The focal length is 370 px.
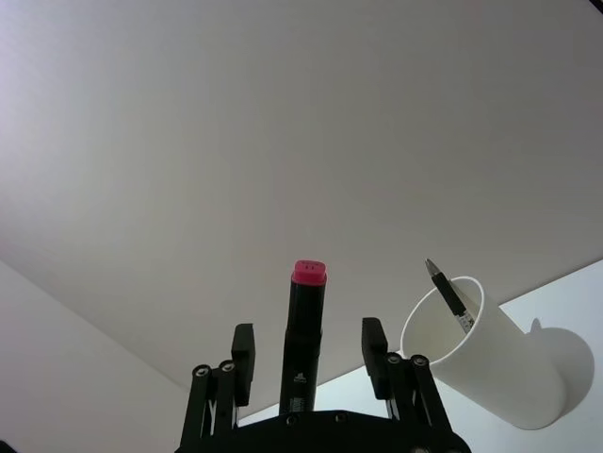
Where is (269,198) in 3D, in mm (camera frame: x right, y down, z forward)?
(-36, -35, 463)

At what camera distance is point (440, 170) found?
1.196 feet

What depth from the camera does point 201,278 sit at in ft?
2.006

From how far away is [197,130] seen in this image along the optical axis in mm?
440

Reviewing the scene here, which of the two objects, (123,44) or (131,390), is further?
(131,390)

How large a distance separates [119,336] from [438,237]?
30.91 inches

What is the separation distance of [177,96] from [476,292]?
1.213 feet

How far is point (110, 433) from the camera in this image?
28.50 inches

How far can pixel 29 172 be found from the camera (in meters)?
0.608

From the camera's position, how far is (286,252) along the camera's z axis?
0.508 metres

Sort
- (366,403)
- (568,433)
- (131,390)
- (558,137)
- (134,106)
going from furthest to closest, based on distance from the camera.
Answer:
(131,390)
(366,403)
(134,106)
(558,137)
(568,433)

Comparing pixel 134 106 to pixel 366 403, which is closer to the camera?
pixel 134 106

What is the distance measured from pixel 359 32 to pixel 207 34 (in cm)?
15.3

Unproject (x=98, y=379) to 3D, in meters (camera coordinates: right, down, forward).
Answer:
(-0.412, 0.314, 0.756)

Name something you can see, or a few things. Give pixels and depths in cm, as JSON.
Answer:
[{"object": "white paper cup", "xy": [498, 368], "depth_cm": 27.3}, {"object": "slim black pen", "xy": [447, 293], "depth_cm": 32.8}]

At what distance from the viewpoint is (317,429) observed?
0.109 metres

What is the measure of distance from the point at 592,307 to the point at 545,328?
0.144ft

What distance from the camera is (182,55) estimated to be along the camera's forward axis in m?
0.389
